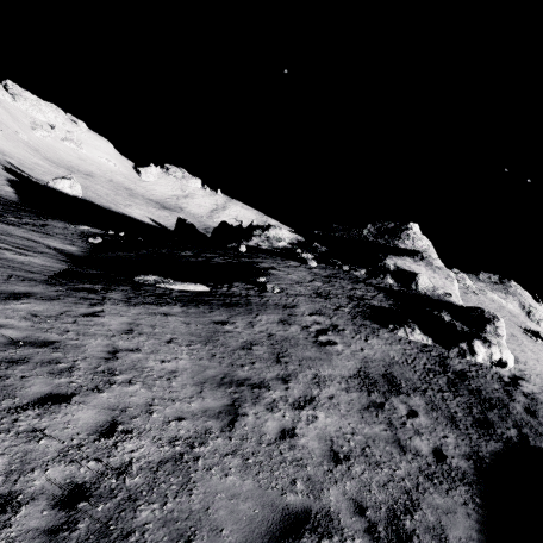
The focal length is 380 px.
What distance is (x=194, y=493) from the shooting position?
4.96m

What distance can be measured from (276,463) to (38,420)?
146 inches

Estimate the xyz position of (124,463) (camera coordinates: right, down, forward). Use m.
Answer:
(-2.06, 2.71, 5.16)

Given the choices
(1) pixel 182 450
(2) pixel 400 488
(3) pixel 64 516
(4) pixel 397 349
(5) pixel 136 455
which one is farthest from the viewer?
(4) pixel 397 349

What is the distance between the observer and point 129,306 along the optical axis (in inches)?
448

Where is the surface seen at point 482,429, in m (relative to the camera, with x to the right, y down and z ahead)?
(6.44, 4.83, 10.95)

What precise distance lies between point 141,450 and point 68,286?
287 inches

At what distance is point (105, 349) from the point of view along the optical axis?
26.9 ft

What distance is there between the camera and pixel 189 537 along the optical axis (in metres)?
4.25

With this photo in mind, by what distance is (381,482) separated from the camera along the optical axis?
6.66 m

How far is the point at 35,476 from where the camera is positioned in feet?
14.8

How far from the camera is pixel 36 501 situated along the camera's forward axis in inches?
165

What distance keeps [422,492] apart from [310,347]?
6.78 m

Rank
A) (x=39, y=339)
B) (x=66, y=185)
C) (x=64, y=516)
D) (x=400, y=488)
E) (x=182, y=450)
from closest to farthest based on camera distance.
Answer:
(x=64, y=516) < (x=182, y=450) < (x=400, y=488) < (x=39, y=339) < (x=66, y=185)

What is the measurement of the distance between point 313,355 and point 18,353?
8235 mm

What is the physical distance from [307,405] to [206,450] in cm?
341

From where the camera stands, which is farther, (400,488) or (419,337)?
(419,337)

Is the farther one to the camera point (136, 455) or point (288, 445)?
point (288, 445)

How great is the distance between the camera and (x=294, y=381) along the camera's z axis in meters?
9.81

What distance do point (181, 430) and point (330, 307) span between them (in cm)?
1412

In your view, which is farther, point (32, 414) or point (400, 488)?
point (400, 488)

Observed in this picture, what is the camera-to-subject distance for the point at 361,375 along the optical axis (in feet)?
39.6

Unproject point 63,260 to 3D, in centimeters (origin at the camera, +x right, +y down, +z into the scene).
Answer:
(-867, -37, 1639)
